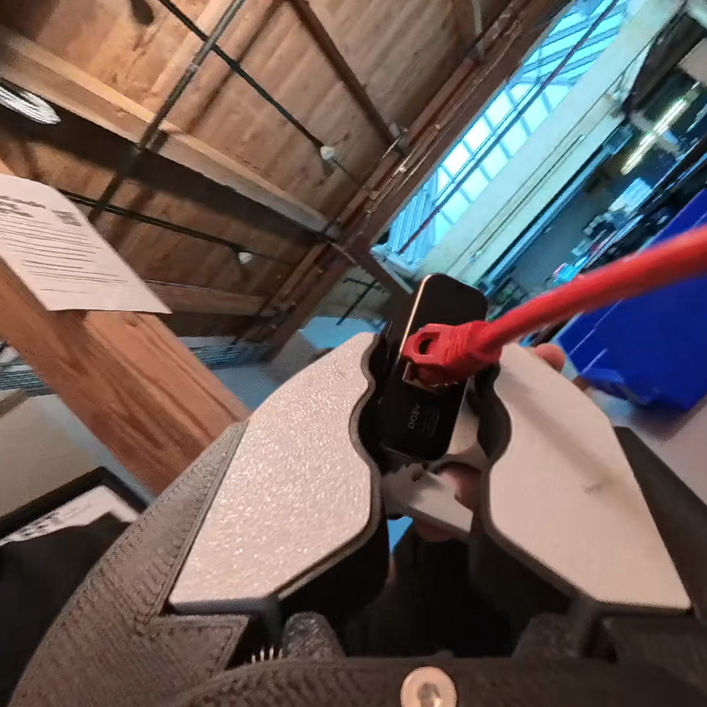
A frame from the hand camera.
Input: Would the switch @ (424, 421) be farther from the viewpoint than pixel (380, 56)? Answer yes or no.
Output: no
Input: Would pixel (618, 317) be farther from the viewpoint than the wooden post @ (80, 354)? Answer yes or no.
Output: no
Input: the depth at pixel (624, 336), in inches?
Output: Pixel (624, 336) sits about 13.6 in away.
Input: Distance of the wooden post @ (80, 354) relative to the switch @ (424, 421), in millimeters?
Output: 982 mm or so.
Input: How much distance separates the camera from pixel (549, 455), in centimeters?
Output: Pixel (549, 455) sits about 8.0 cm away.
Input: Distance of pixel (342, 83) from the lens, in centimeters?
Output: That's 428.6 cm.
